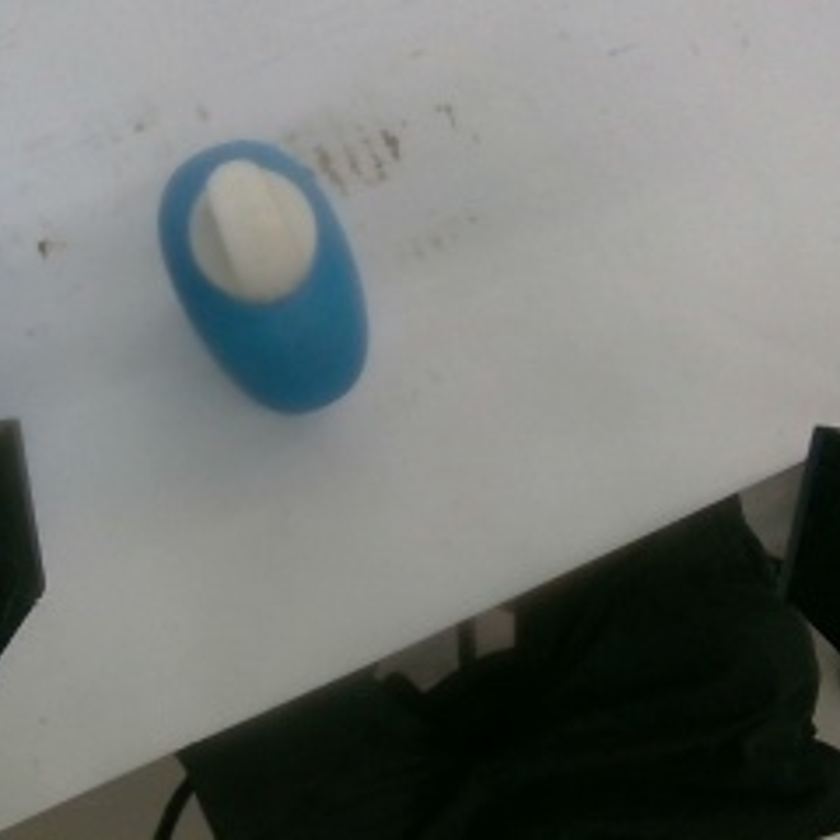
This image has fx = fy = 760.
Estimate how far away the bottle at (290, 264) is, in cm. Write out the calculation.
Real size ≈ 4.8 cm
Edge pixels: (191, 314), (345, 237)
Size in the image = √((345 - 191)² + (314 - 237)²) = 172 px
Depth = focal length × real size / size in the image = 760 × 4.8 / 172 = 21.2 cm
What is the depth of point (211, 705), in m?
0.383
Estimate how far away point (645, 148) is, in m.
0.392
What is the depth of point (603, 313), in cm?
39.2
